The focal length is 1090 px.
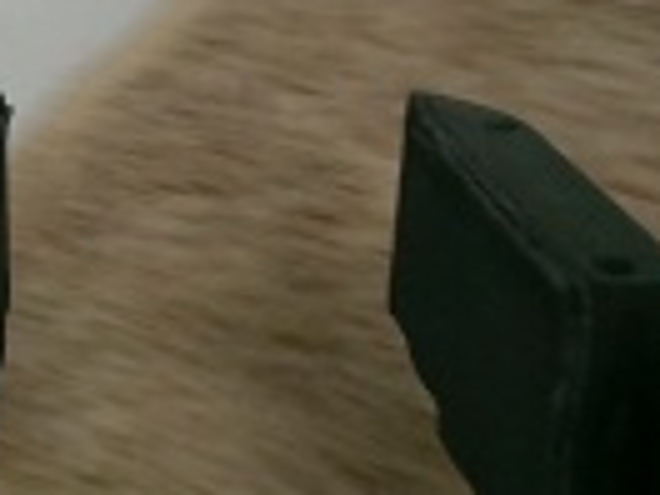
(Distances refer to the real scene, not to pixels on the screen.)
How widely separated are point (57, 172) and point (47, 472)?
0.163 feet

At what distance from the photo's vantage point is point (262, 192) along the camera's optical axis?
0.174 metres

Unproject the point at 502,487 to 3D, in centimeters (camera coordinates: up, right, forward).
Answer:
(-1.7, 1.2, 8.7)

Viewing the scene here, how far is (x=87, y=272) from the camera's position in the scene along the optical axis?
6.61 inches

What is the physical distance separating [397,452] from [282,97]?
0.198ft

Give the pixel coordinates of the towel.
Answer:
(607,187)

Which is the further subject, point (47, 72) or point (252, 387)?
point (47, 72)

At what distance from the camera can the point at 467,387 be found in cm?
9.2

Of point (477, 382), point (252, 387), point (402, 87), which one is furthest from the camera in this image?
point (402, 87)

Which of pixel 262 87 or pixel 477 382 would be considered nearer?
pixel 477 382

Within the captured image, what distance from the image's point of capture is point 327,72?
0.602 feet

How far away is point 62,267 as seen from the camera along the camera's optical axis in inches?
6.63

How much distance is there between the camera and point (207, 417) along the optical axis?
0.158 meters

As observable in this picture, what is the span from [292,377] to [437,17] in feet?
0.223

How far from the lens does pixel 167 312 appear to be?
0.165 m

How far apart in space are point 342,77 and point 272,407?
0.057m

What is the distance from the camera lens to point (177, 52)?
0.186m

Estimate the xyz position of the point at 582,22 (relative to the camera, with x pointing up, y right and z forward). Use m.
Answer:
(0.037, 0.040, 0.186)
